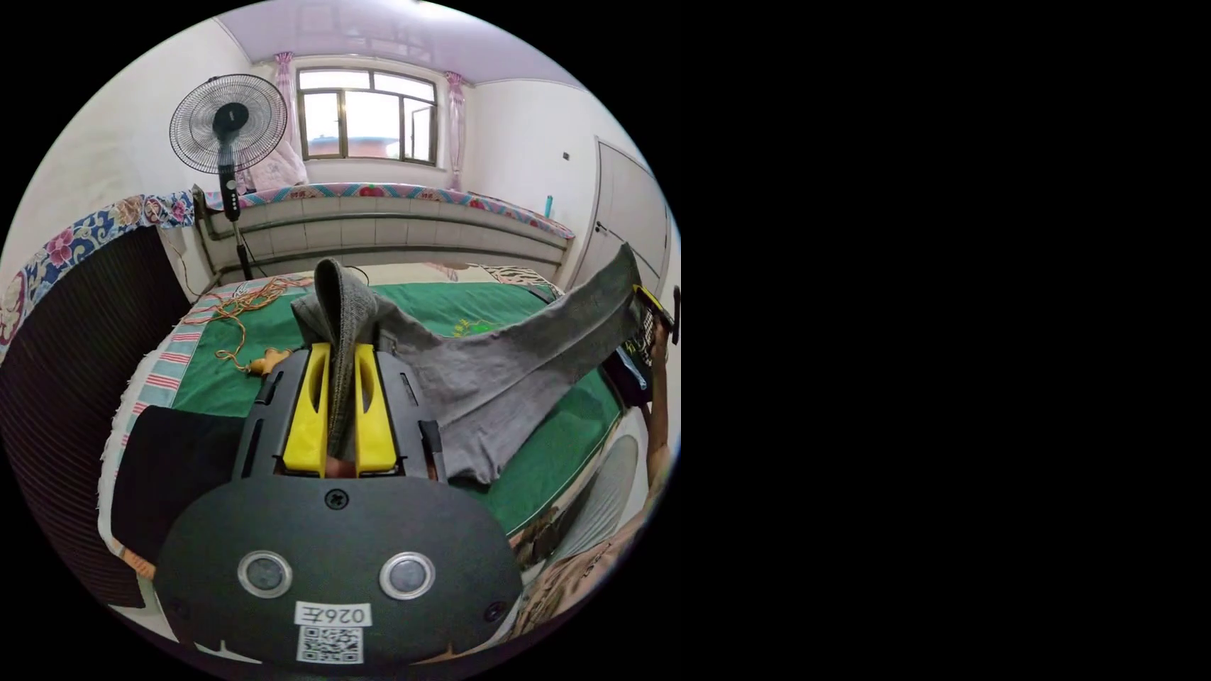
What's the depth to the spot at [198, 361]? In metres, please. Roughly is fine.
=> 0.47 m.
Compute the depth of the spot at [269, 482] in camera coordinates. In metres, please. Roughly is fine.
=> 0.05 m.
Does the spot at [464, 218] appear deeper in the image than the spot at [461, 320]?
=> Yes.
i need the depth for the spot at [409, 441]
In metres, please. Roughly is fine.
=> 0.07 m.
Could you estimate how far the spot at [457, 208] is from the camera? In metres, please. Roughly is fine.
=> 1.06 m.
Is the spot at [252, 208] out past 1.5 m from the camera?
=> No.
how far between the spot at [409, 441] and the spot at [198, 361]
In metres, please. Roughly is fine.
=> 0.58 m.
